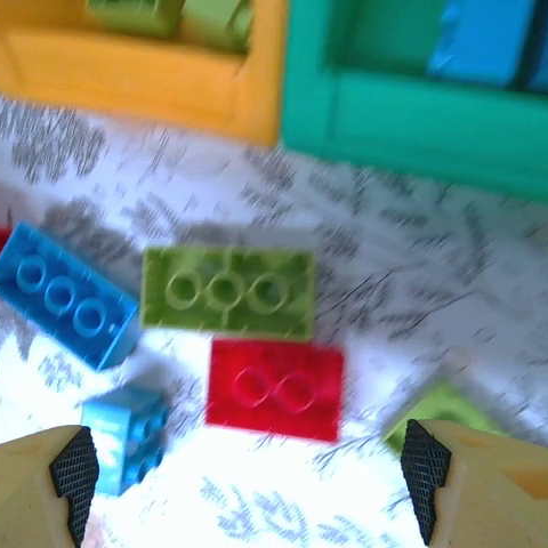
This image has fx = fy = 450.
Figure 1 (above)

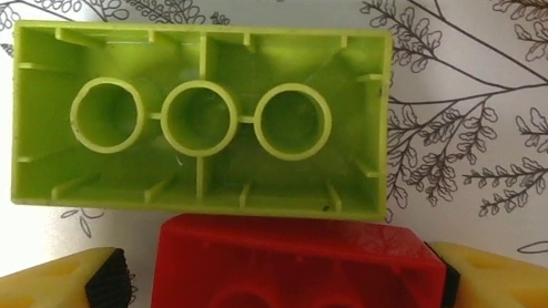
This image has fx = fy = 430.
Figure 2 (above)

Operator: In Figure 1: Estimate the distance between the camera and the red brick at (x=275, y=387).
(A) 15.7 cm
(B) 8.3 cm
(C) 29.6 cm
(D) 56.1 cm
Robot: (A) 15.7 cm
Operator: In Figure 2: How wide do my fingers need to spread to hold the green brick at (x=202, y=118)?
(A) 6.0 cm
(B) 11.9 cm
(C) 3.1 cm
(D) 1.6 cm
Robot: (C) 3.1 cm
